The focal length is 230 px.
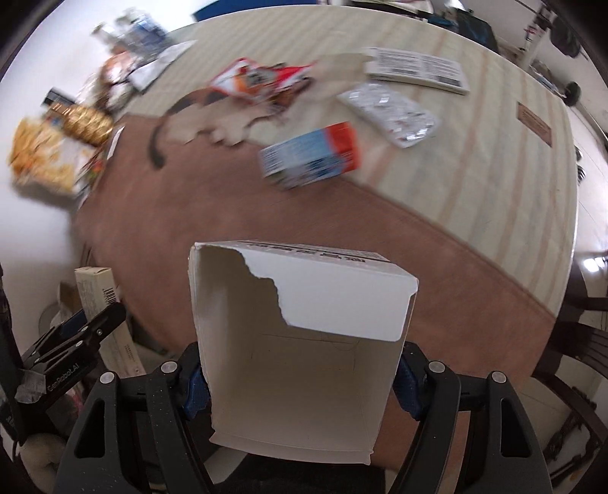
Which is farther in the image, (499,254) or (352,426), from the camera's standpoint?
(499,254)

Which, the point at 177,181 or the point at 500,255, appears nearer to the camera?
the point at 500,255

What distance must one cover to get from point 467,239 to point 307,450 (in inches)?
10.62

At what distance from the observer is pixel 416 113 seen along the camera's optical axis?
0.807ft

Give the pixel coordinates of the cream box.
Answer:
(97, 292)

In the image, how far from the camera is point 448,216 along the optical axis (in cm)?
23.7

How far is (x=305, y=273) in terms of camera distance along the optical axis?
62 mm

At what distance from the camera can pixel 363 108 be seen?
0.866 feet

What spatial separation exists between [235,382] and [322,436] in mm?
51

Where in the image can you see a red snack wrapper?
(262, 79)

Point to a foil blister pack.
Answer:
(395, 112)

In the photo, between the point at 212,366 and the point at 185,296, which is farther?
the point at 185,296

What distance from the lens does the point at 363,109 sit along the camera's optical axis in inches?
10.41

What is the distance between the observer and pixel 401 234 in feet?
0.80

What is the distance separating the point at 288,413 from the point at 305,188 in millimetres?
230

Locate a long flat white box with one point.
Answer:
(418,68)

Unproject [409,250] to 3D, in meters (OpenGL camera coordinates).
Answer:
(0.117, 0.006, -0.237)

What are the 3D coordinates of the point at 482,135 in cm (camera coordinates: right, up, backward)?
(25.6, 17.1, -22.6)

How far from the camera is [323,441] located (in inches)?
3.14

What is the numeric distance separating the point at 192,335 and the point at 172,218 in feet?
0.53

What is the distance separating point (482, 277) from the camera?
0.723ft
